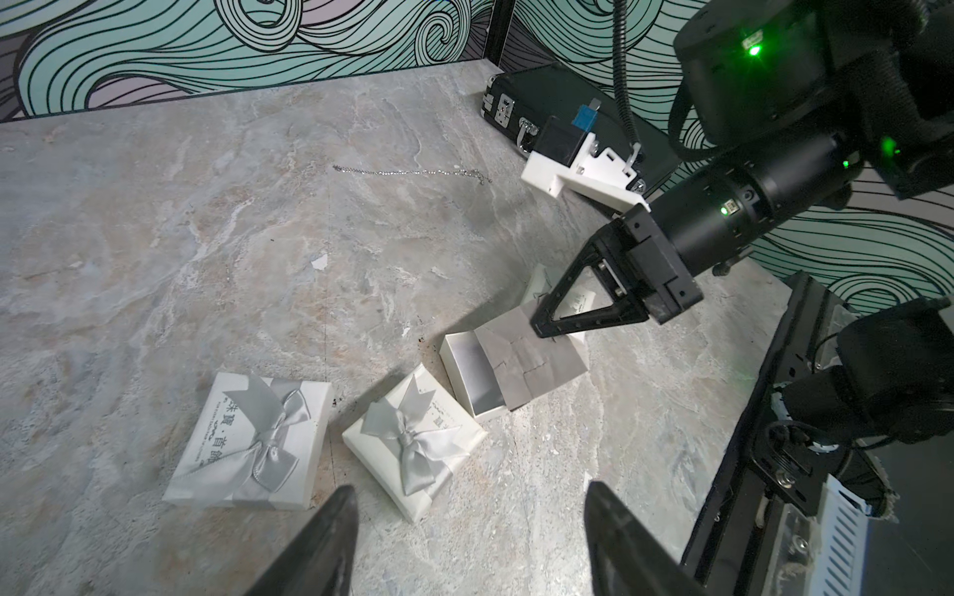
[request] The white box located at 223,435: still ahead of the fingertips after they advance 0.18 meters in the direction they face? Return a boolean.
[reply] False
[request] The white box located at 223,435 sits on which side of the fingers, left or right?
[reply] That's left.
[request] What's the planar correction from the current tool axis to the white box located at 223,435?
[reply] Shift 0.154 meters left and 0.074 meters down.
